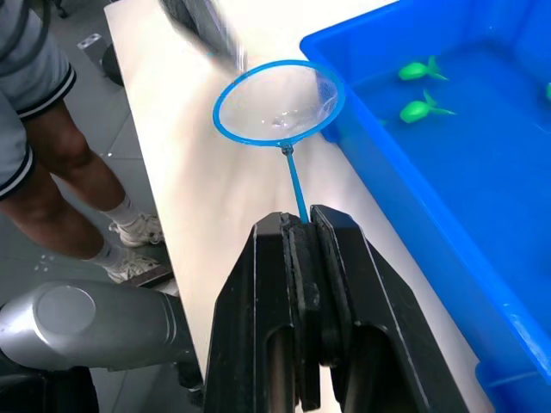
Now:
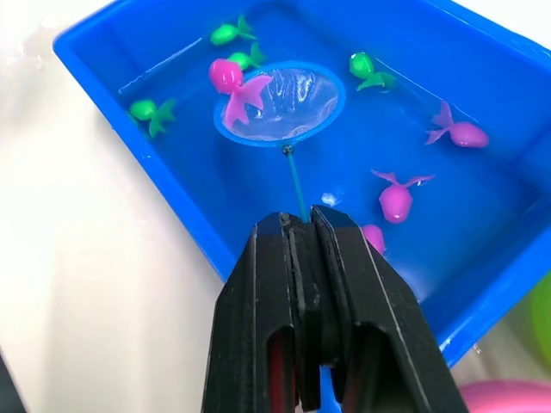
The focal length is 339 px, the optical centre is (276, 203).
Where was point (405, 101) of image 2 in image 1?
out of view
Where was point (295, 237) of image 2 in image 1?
on the gripper
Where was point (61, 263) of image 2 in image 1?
[221, 233]
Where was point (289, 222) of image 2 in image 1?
on the gripper
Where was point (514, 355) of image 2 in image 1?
out of view
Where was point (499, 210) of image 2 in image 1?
out of view
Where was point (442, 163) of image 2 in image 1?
out of view
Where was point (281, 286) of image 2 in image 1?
on the gripper
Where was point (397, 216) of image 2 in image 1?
out of view
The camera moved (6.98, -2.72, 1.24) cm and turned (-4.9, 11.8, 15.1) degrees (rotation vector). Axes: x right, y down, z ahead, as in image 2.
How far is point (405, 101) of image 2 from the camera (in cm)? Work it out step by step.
Same point in image 1: out of view, so can't triangulate
Depth ≈ 24.0 cm
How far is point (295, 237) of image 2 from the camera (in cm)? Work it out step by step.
Same point in image 1: it moves with the camera, so can't triangulate
Depth ≈ 7.5 cm
